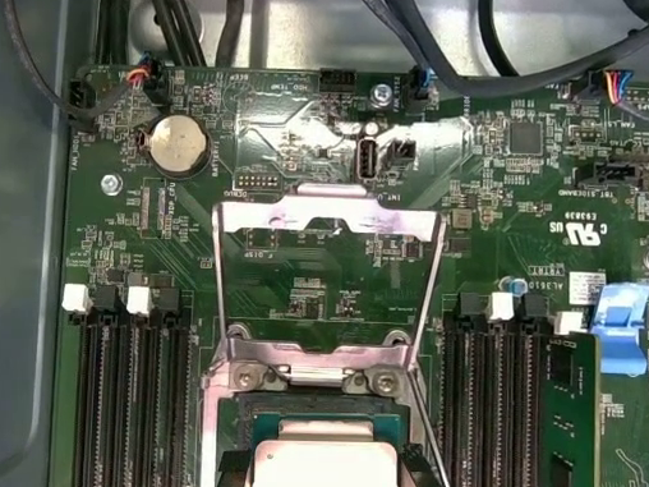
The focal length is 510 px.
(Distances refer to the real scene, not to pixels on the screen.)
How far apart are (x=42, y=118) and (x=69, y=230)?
0.126 ft

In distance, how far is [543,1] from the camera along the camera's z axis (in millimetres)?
206

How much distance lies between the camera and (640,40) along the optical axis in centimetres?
17.6

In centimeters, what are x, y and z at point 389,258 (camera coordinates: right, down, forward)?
(2.2, 0.5, 17.8)

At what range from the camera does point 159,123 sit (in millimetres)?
173

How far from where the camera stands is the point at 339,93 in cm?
18.4

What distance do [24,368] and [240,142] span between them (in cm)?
10.3

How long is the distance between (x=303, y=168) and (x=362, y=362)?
0.070 m

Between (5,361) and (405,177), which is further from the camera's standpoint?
(405,177)

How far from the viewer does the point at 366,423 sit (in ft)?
0.502

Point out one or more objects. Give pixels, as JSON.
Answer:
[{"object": "cpu cover", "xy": [330, 212]}]

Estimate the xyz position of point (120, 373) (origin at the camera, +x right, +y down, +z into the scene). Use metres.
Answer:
(-0.069, 0.044, 0.166)

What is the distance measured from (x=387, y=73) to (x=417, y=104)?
0.70 inches

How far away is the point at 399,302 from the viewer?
6.97 inches

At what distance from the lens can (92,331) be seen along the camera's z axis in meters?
0.166

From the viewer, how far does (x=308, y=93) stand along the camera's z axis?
183 mm

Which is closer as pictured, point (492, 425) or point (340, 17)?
point (492, 425)

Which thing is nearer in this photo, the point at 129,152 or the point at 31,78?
the point at 31,78
